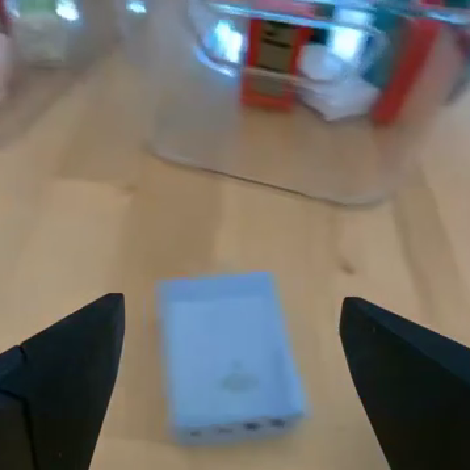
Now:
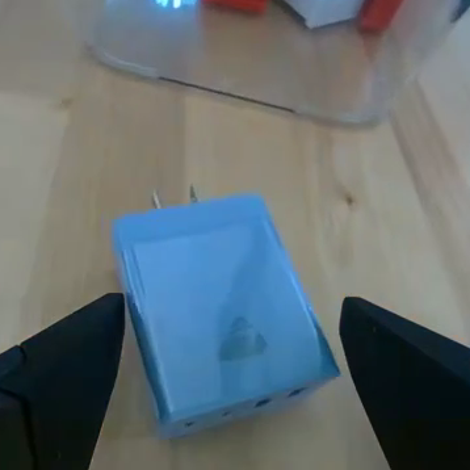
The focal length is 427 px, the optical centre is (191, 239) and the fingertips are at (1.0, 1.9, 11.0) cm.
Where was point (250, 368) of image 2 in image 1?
[243, 398]
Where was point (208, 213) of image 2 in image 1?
[230, 281]
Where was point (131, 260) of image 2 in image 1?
[168, 314]
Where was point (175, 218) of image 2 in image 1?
[204, 285]
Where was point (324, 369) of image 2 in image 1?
[298, 405]
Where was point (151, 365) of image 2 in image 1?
[171, 390]
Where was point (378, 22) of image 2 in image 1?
[387, 115]
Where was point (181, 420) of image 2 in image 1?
[186, 429]
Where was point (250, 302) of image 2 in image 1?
[249, 351]
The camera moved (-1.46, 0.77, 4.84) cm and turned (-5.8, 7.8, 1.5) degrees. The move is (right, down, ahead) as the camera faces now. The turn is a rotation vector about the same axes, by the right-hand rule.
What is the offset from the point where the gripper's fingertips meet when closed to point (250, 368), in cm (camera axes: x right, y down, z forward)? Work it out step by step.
Match in image 1: (243, 398)
Lens distortion: small
Corrected for the turn = (243, 398) rotated by (5.8, -7.8, -1.5) degrees = (187, 349)
Shift in x = 187 - 250 = -63 px
Pixels from centre = 187 - 191 = -4 px
Depth = (focal length * move right - pixels from centre * move ahead) / shift = (427 * (-1.46) - (-4) * 4.84) / (-63) = (-623.42 - (-19.36)) / (-63) = -604.06 / (-63) = 9.6 cm
Right of the camera = (x - centre x) * depth / focal length = (250 - 191) * 9.6 / 427 = 1.3 cm
Down from the camera = (y - centre y) * depth / focal length = (368 - 239) * 9.6 / 427 = 2.9 cm
From the fingertips = (right, down, depth) - fingertips = (1.3, 2.9, 9.6) - (1.0, 1.9, 11.0) = (0.3, 1.0, -1.4) cm
Between the fingers? yes
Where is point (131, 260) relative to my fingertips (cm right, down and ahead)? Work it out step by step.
Match in image 1: (168, 314)
Lens distortion: small
Corrected for the turn = (168, 314) rotated by (5.8, -7.8, -1.5) degrees = (111, 272)
Shift in x = 111 - 131 = -20 px
Pixels from centre = 111 - 191 = -80 px
Depth = (focal length * move right - pixels from centre * move ahead) / shift = (427 * (-1.46) - (-80) * 4.84) / (-20) = (-623.42 - (-387.2)) / (-20) = -236.22 / (-20) = 11.8 cm
Right of the camera = (x - centre x) * depth / focal length = (131 - 191) * 11.8 / 427 = -1.7 cm
Down from the camera = (y - centre y) * depth / focal length = (260 - 239) * 11.8 / 427 = 0.6 cm
From the fingertips = (right, down, depth) - fingertips = (-1.7, 0.6, 11.8) - (1.0, 1.9, 11.0) = (-2.7, -1.3, 0.8) cm
Between the fingers? maybe
